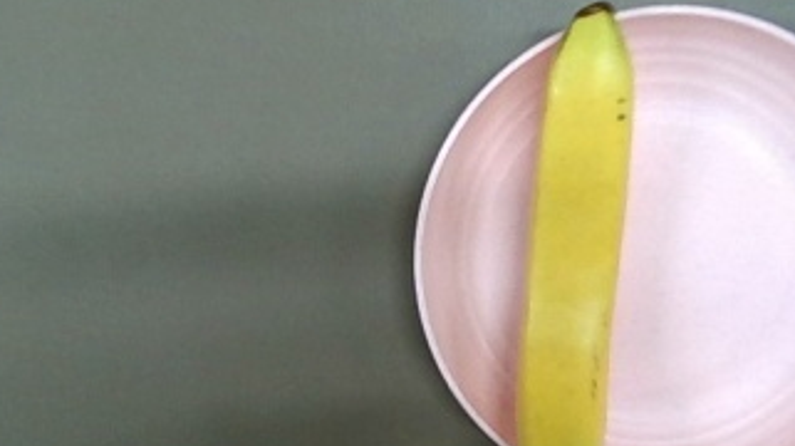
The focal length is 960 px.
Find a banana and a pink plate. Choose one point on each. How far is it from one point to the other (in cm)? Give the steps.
Banana: at (585, 139), depth ≈ 34.2 cm
Pink plate: at (766, 288), depth ≈ 39.6 cm
Difference across the image ≈ 9.5 cm
Depth difference = 39.6 - 34.2 = 5.4 cm
Total distance = √(difference across the image² + depth difference²) = √(9.5² + 5.4²) = 10.9 cm
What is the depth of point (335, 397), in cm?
42.2
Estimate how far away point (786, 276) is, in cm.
39.5
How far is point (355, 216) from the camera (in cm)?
40.4
